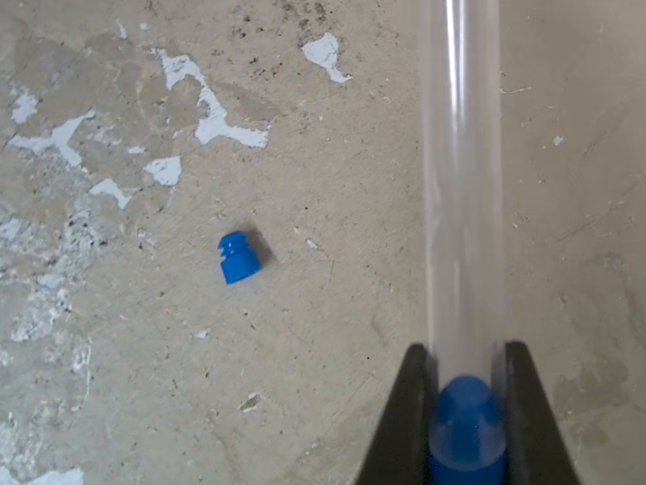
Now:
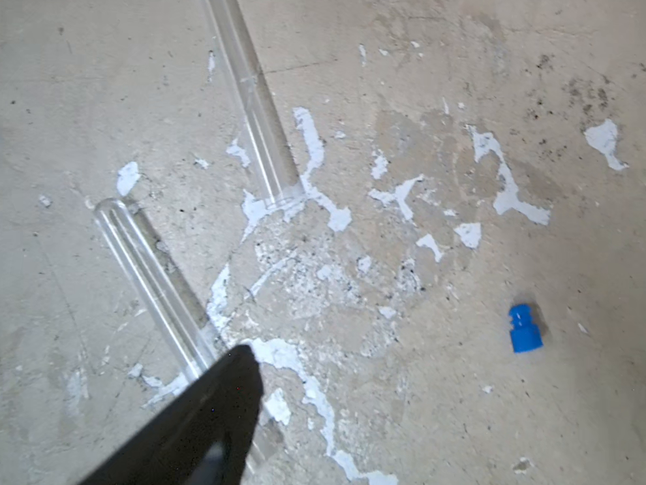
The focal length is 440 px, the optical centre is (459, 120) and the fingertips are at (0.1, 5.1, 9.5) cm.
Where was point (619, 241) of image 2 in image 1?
[347, 151]
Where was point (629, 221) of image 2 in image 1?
[356, 131]
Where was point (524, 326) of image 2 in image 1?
[236, 253]
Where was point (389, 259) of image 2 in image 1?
[49, 217]
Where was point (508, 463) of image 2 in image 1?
[234, 405]
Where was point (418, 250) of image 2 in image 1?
[93, 200]
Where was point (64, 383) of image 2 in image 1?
out of view
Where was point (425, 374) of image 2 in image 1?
[114, 340]
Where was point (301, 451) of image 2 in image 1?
out of view
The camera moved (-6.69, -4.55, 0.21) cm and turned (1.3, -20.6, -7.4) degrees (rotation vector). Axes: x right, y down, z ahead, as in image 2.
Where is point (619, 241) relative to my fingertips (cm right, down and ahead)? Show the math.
Same point in image 1: (347, 151)
Lens distortion: small
Corrected for the turn = (347, 151) rotated by (-1.3, 20.6, 7.4) degrees = (504, 156)
Parallax in x = 504 − 619 = -115 px
Pixels from centre = 504 − 459 = 45 px
Depth = (focal length × move right − pixels from centre × move ahead) ÷ parallax = (440 × (-6.69) − 45 × 0.21) ÷ (-115) = (-2943.6 − 9.45) ÷ (-115) = -2953.05 ÷ (-115) = 25.7 cm
Right of the camera ≈ 9.3 cm
Down from the camera ≈ 6.6 cm
From the fingertips = (right, down, depth) − fingertips = (9.3, 6.6, 25.7) − (0.1, 5.1, 9.5) = (9.2, 1.5, 16.2) cm
Would closing now pinch that exact spot? no
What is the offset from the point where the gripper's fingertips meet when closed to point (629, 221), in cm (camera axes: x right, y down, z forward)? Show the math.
Same point in image 1: (356, 131)
Lens distortion: small
Corrected for the turn = (356, 131) rotated by (-1.3, 20.6, 7.4) degrees = (515, 138)
Parallax in x = 515 − 629 = -114 px
Pixels from centre = 515 − 459 = 56 px
Depth = (focal length × move right − pixels from centre × move ahead) ÷ parallax = (440 × (-6.69) − 56 × 0.21) ÷ (-114) = (-2943.6 − 11.76) ÷ (-114) = -2955.36 ÷ (-114) = 25.9 cm
Right of the camera ≈ 10.0 cm
Down from the camera ≈ 5.6 cm
From the fingertips = (right, down, depth) − fingertips = (10.0, 5.6, 25.9) − (0.1, 5.1, 9.5) = (9.9, 0.5, 16.4) cm
Would closing now pinch that exact spot? no
